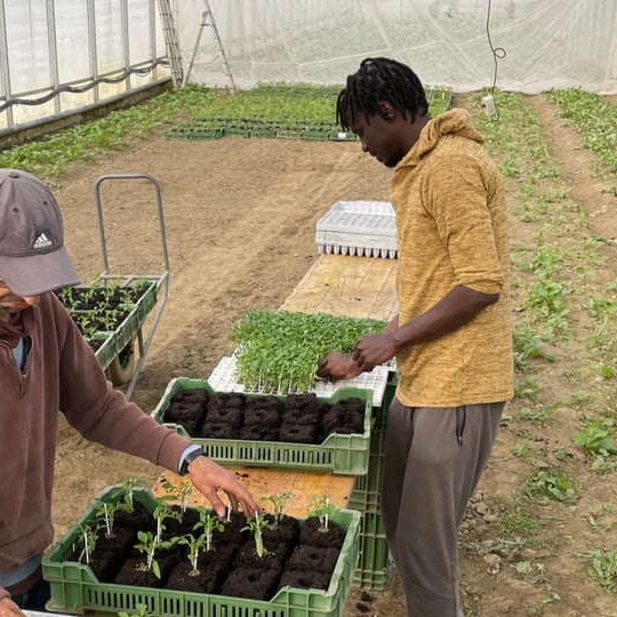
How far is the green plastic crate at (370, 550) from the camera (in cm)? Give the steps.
Edges: (378, 513), (369, 589)
True size ≈ 34.4 cm
Apparent size = √((378 − 369)² + (589 − 513)²) = 77 px
Focal length ≈ 910 px
Depth = focal length × true size / apparent size = 910 × 34.4 / 77 = 406.5 cm
